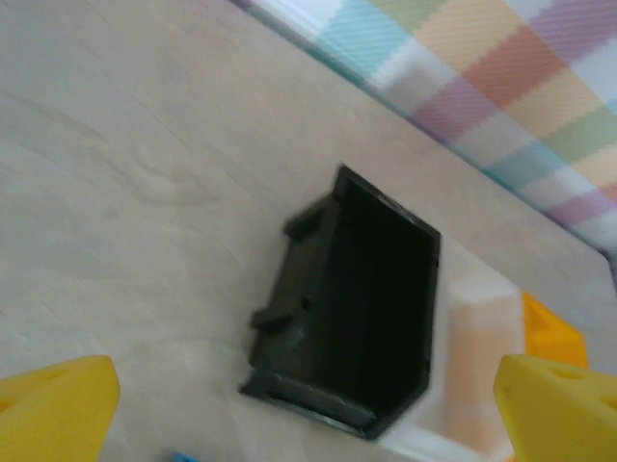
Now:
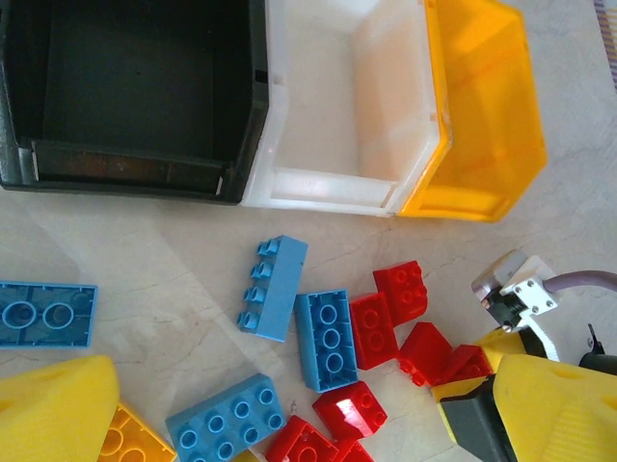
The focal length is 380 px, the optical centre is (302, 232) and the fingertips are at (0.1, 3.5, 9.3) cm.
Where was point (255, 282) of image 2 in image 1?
out of view
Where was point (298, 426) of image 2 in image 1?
out of view
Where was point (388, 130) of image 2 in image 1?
[481, 404]
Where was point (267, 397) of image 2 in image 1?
out of view
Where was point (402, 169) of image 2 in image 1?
[491, 446]
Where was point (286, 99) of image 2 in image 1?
[439, 385]
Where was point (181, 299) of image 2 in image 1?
out of view
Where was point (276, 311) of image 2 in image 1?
out of view
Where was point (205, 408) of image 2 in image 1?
out of view
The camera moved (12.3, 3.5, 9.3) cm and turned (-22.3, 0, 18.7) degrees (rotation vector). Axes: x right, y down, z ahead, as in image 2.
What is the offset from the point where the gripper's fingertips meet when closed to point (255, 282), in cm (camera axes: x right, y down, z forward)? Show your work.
In image 1: out of view, so can't triangulate
Depth by eye ≈ 25.7 cm
Right of the camera = (x − centre x) × depth / focal length = (255 − 302) × 25.7 / 380 = -3.2 cm
Down from the camera = (y − centre y) × depth / focal length = (282 − 232) × 25.7 / 380 = 3.4 cm
Offset = (right, down, depth) − fingertips = (-3.2, 3.4, 25.7) − (0.1, 3.5, 9.3) = (-3.3, -0.1, 16.4) cm
Between the fingers? no
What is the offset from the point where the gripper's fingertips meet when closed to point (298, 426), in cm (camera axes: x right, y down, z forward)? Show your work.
In image 1: out of view, so can't triangulate
Depth by eye ≈ 23.5 cm
Right of the camera ≈ -0.3 cm
Down from the camera ≈ 12.2 cm
Offset = (right, down, depth) − fingertips = (-0.3, 12.2, 23.5) − (0.1, 3.5, 9.3) = (-0.4, 8.7, 14.2) cm
Between the fingers? no
